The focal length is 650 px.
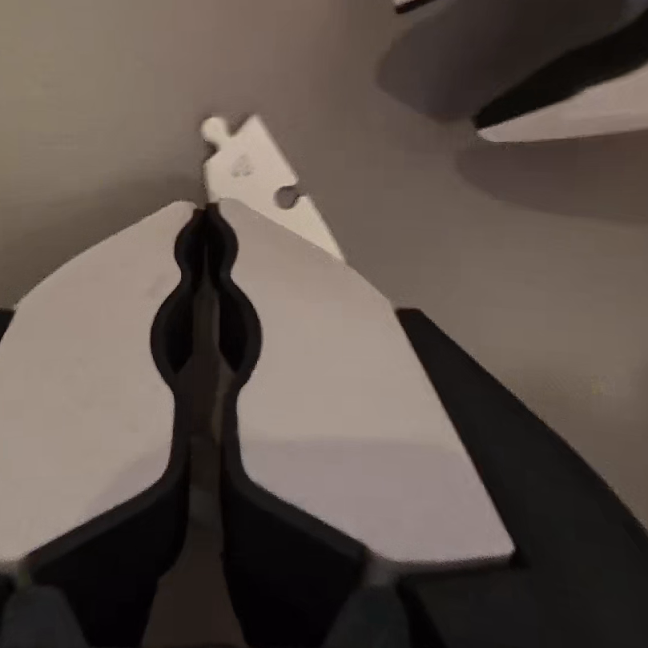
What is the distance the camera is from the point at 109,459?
7.1 cm

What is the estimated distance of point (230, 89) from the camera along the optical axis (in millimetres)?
148

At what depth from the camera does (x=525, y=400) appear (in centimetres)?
17.0

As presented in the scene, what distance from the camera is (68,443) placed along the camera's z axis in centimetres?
7.2

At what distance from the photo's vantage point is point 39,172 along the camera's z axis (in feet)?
0.446

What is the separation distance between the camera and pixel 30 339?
0.084 meters

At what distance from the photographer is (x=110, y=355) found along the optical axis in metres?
0.084

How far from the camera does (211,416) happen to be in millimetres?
148
